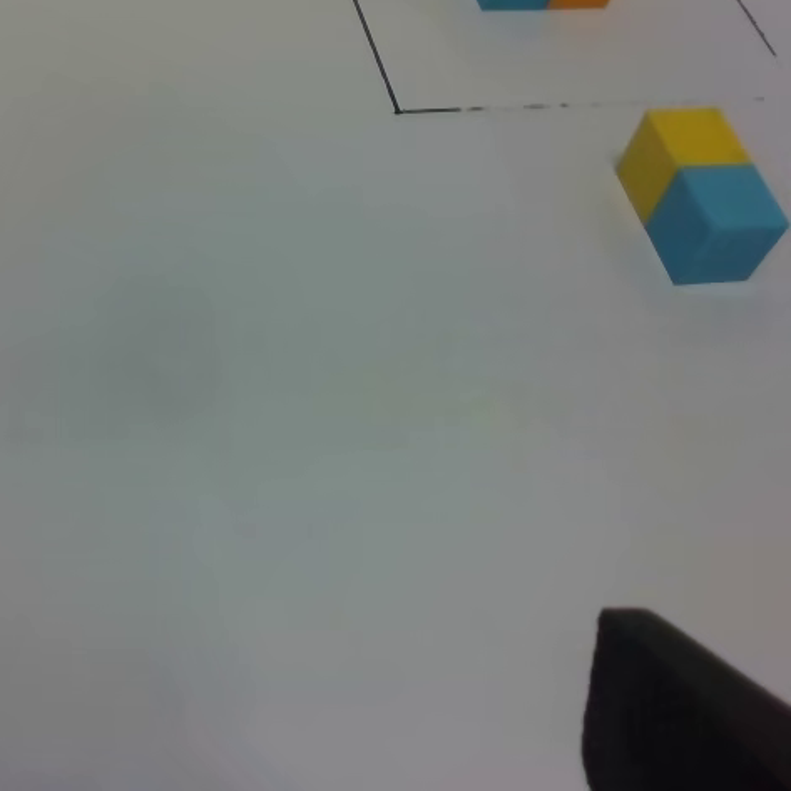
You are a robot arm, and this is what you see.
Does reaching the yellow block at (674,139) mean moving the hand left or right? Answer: Right.
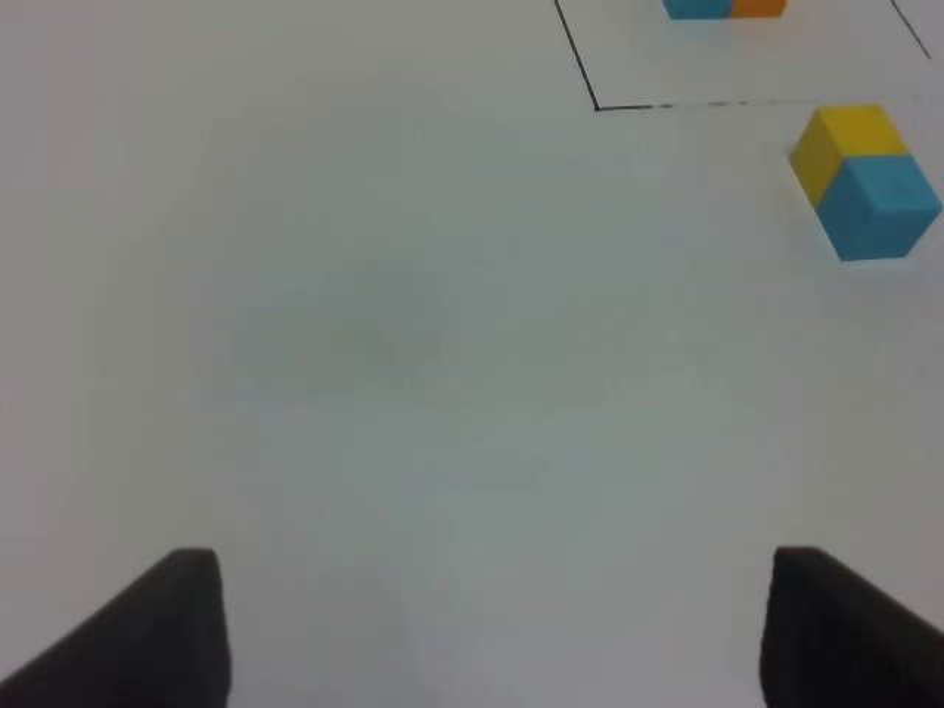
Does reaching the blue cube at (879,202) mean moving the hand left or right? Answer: Right.
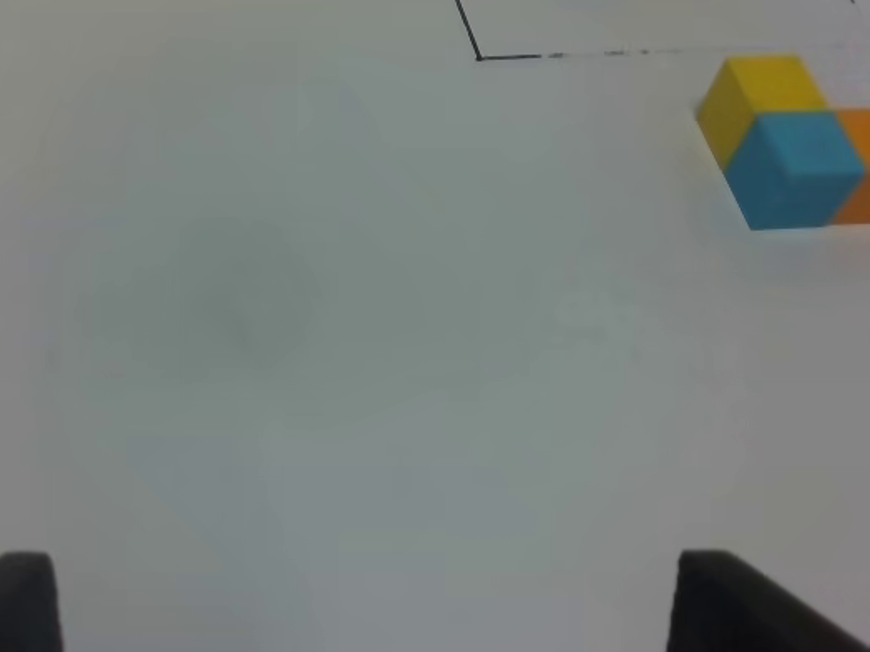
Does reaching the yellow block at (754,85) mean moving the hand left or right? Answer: Right.
